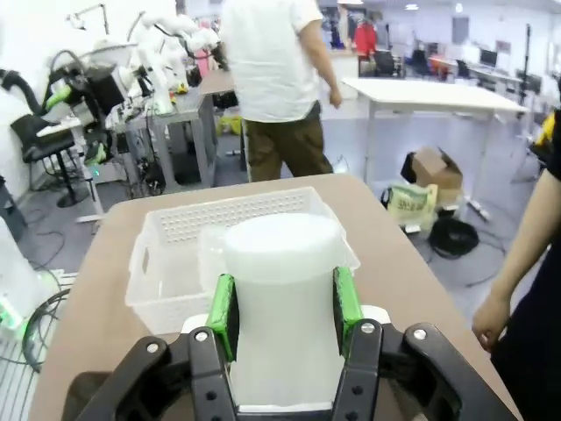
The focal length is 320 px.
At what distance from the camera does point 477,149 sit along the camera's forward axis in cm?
314.6

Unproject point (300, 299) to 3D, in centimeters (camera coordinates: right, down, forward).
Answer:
(0.8, 3.4, 13.0)

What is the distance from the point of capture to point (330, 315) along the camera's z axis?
0.14 m

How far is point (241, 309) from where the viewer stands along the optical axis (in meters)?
0.14

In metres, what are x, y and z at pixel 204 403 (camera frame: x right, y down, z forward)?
(-0.022, 0.053, 0.078)

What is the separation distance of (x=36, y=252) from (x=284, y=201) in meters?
2.34

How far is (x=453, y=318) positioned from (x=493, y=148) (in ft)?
12.14

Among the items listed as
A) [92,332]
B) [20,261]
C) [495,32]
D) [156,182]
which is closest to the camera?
[92,332]

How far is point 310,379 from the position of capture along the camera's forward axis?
140mm

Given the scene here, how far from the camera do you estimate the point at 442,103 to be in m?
1.45

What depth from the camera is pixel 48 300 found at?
0.57 meters

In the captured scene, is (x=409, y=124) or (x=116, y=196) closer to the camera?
(x=116, y=196)

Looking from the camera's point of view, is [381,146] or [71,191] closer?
[71,191]

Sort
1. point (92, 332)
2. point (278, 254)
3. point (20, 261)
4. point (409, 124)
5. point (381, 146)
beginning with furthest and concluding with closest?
point (409, 124) → point (381, 146) → point (20, 261) → point (92, 332) → point (278, 254)

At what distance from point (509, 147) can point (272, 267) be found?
4237 millimetres

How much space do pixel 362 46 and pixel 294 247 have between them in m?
5.78

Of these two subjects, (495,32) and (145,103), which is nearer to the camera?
(145,103)

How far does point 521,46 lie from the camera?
14.473 ft

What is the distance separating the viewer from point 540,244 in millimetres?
399

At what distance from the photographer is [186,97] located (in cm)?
225.2

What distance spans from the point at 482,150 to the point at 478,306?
1176mm

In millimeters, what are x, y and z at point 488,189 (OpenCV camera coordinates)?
(1791, -244, 2332)

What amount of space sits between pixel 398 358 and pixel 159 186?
95.85 inches
